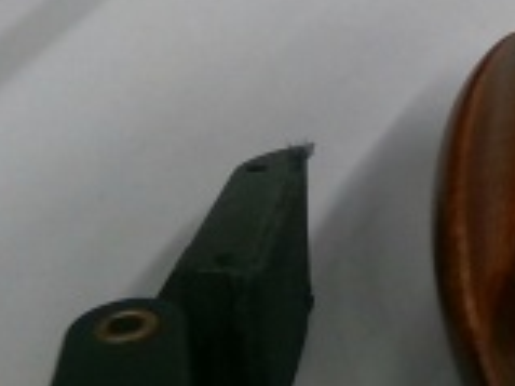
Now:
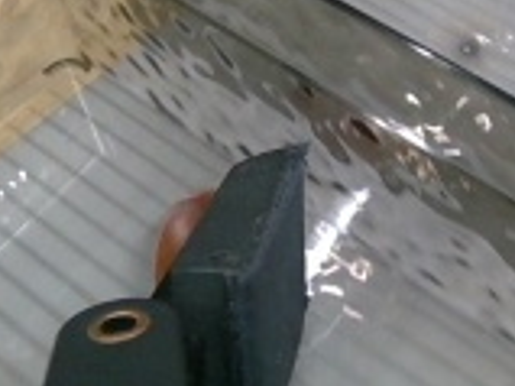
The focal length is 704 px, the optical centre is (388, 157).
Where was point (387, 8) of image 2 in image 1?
out of view
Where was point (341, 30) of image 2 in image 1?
out of view
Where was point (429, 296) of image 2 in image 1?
out of view
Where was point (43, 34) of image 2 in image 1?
out of view
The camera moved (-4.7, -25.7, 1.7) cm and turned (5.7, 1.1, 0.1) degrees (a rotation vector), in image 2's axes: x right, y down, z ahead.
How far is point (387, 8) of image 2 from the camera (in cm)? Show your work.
Same point in image 1: out of view, so can't triangulate
Depth by eye: about 32.0 cm
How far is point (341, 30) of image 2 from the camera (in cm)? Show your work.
Same point in image 1: out of view, so can't triangulate
Depth by eye: about 21.7 cm
